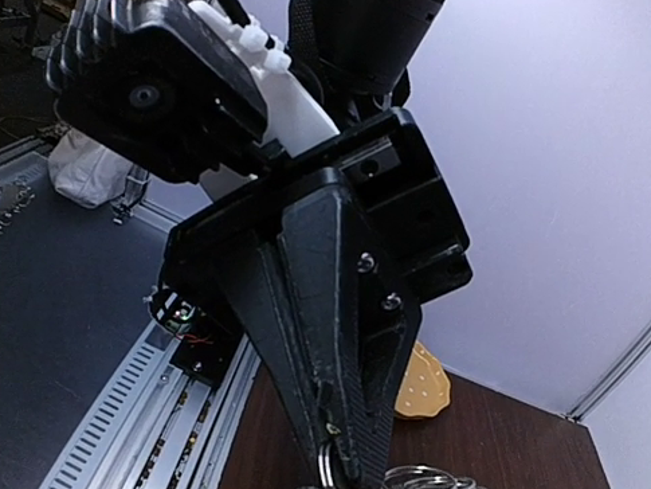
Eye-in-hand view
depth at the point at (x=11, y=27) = 305.1 centimetres
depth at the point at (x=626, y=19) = 54.0 centimetres
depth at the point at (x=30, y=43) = 319.3 centimetres
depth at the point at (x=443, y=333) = 82.6 centimetres
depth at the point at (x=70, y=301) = 52.3 centimetres
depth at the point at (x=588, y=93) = 60.4 centimetres
